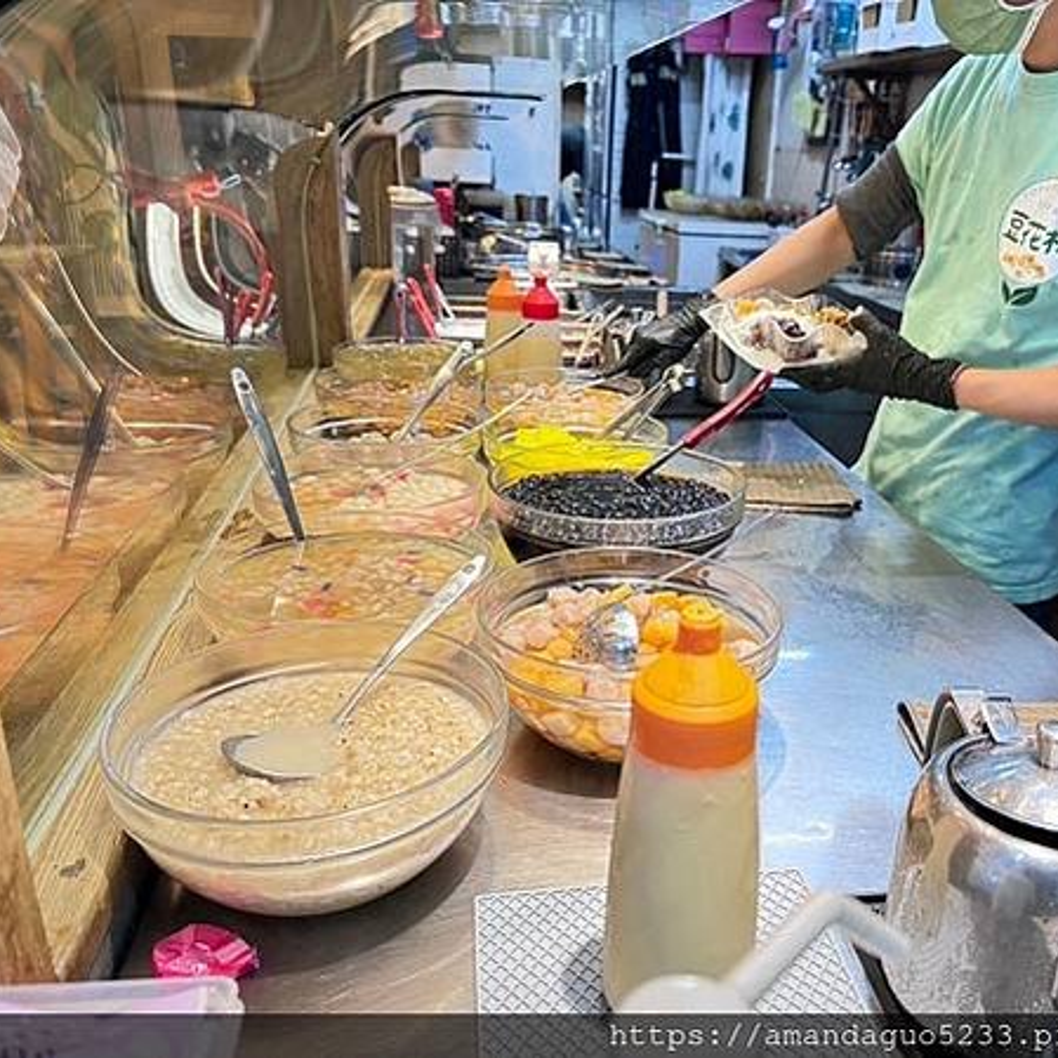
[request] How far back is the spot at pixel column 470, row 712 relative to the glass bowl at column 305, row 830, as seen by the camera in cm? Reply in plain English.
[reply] Along the optical axis, the spot at pixel column 470, row 712 lies beyond the glass bowl at column 305, row 830 by 15.2 cm.
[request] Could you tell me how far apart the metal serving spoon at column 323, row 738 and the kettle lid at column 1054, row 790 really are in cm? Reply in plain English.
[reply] Measured point to point, the metal serving spoon at column 323, row 738 and the kettle lid at column 1054, row 790 are 43.5 cm apart.
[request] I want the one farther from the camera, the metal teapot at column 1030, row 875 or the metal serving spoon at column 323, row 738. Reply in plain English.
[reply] Of the pair the metal teapot at column 1030, row 875 and the metal serving spoon at column 323, row 738, the one farther out is the metal serving spoon.
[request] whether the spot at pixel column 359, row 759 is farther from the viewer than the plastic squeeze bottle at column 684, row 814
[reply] Yes.
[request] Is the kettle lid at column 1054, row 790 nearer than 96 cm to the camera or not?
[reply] Yes.
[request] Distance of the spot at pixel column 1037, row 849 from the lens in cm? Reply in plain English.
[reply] Seen from the camera, the spot at pixel column 1037, row 849 lies at a depth of 65.7 cm.
